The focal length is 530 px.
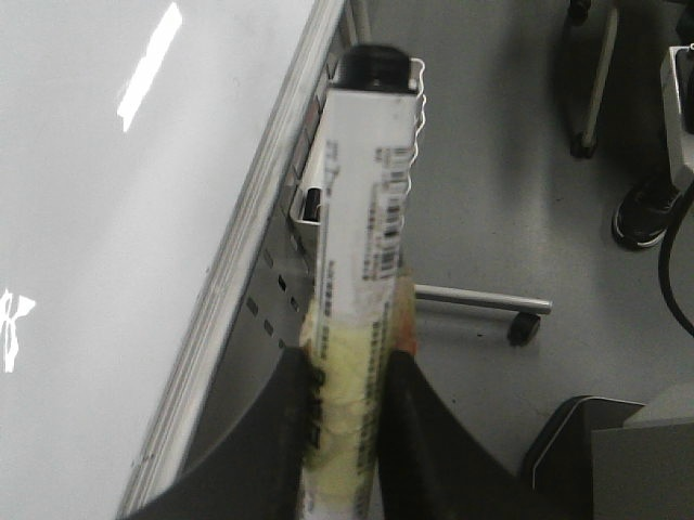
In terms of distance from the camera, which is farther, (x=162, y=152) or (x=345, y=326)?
(x=162, y=152)

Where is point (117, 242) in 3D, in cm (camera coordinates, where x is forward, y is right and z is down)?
(20.8, -8.9, 0.2)

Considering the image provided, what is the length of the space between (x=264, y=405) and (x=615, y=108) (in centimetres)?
139.8

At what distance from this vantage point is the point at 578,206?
117.6 centimetres

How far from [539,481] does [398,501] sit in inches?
36.92

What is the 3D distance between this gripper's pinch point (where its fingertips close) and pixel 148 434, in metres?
0.120

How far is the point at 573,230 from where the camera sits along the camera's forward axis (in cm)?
115.1

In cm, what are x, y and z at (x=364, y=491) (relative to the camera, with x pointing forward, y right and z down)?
(10.4, 0.3, 4.9)

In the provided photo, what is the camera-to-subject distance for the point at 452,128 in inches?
51.44

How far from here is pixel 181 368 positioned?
0.704ft

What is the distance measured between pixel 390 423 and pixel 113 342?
0.143m

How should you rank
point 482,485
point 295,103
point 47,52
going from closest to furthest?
1. point 482,485
2. point 47,52
3. point 295,103

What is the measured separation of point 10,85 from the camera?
19.4 cm

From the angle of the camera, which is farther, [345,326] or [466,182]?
[466,182]

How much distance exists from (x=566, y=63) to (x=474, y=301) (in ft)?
2.315

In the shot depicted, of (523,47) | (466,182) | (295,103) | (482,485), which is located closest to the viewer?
(482,485)

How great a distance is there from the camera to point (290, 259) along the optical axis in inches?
18.04

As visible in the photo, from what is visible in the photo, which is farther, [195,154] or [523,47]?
[523,47]

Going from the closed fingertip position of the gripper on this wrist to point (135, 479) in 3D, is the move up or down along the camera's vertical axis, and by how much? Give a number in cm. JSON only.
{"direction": "down", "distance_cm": 5.4}

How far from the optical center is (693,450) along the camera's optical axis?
0.549 metres

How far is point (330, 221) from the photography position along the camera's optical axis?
9.1 centimetres

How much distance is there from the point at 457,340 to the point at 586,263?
1.036 ft

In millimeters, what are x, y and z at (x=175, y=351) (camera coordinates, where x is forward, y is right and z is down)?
(214, -69, 45)

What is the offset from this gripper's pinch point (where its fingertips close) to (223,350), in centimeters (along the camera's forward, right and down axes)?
(11.4, -5.3, 1.5)

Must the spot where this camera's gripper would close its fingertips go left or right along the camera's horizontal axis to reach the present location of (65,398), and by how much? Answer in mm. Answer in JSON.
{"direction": "left", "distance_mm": 97}

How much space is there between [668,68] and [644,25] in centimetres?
119.5

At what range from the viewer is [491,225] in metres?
1.174
